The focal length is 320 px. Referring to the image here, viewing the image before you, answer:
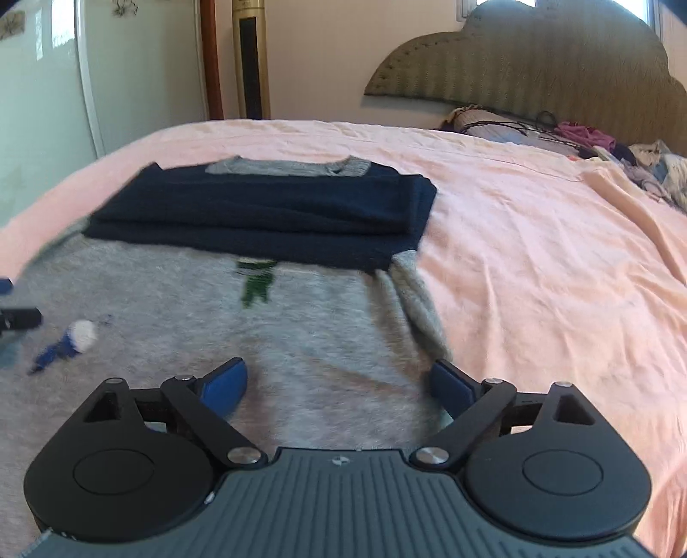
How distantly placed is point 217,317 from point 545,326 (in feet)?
0.642

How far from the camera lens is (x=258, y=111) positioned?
3.632 ft

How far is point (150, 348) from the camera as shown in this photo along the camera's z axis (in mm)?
157

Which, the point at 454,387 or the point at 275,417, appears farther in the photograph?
the point at 275,417

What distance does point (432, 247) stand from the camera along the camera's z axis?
9.10 inches

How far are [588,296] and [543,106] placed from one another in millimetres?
1299

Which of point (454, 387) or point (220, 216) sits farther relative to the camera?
point (220, 216)

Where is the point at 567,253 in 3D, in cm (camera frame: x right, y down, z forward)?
(19.7, -2.9, 22.5)

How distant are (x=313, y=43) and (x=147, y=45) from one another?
0.684 m

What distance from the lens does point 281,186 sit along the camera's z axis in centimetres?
29.3

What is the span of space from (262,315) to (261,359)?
0.031 metres

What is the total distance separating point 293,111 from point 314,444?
1451 millimetres

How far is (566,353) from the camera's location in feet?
0.477

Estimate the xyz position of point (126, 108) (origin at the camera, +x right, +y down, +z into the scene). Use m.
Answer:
(-0.750, -0.629, 0.804)

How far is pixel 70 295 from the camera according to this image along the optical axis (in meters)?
0.189

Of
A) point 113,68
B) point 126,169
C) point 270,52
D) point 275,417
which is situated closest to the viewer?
point 275,417

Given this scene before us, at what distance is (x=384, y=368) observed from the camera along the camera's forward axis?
5.90 inches

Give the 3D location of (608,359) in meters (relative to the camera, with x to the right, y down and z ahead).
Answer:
(0.161, 0.043, 0.138)

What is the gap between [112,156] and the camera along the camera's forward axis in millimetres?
512

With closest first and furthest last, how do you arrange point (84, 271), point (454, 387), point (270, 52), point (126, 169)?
point (454, 387) < point (84, 271) < point (126, 169) < point (270, 52)

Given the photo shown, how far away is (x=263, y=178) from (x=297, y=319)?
21.1cm

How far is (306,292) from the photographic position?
0.637ft

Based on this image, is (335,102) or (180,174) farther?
(335,102)
